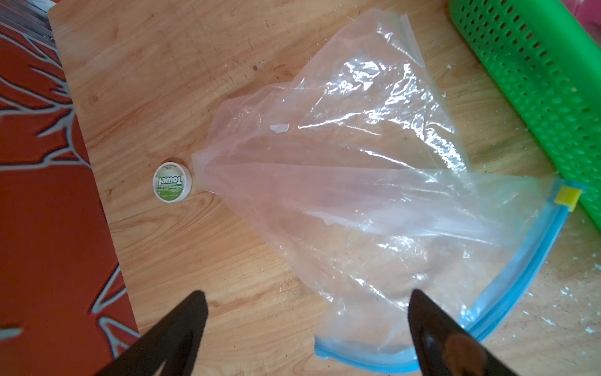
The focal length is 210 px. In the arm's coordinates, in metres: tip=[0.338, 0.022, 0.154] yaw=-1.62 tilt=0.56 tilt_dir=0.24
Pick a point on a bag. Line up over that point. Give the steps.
Bag: pixel (332, 158)
Going straight down, the gripper lands at: (326, 240)
Gap right in the image: about 0.008 m
Gap up in the image: about 0.083 m
Image right, in the arm's axes = (cos(yaw), sin(yaw)) = (cos(-1.62), sin(-1.62)) = (-0.049, -0.999)
Image up, in the arm's axes = (-sin(yaw), cos(yaw)) = (0.999, -0.049)
Move = gap right * image right + gap up * image up = 0.008 * (-0.049, -0.999) + 0.083 * (0.999, -0.049) = (0.083, -0.012) m
New position = tip + move = (0.338, 0.022) + (0.083, -0.012) = (0.421, 0.010) m
Length of the move = sqrt(0.083^2 + (-0.012)^2) = 0.084 m
Lined up before the move (within 0.02 m)? 0.084 >= 0.02, so no
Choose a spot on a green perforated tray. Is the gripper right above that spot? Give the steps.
Green perforated tray: pixel (537, 51)
Going straight down, the gripper lands at: (326, 240)
Gap right in the image: about 0.151 m
Gap up in the image: about 0.138 m
Image right, in the arm's axes = (cos(yaw), sin(yaw)) = (cos(-1.62), sin(-1.62)) = (-0.049, -0.999)
Image up, in the arm's axes = (-sin(yaw), cos(yaw)) = (0.999, -0.049)
Move = gap right * image right + gap up * image up = 0.151 * (-0.049, -0.999) + 0.138 * (0.999, -0.049) = (0.130, -0.158) m
New position = tip + move = (0.338, 0.022) + (0.130, -0.158) = (0.468, -0.136) m
Length of the move = sqrt(0.130^2 + (-0.158)^2) = 0.205 m
Lined up (within 0.02 m)? 0.205 >= 0.02, so no
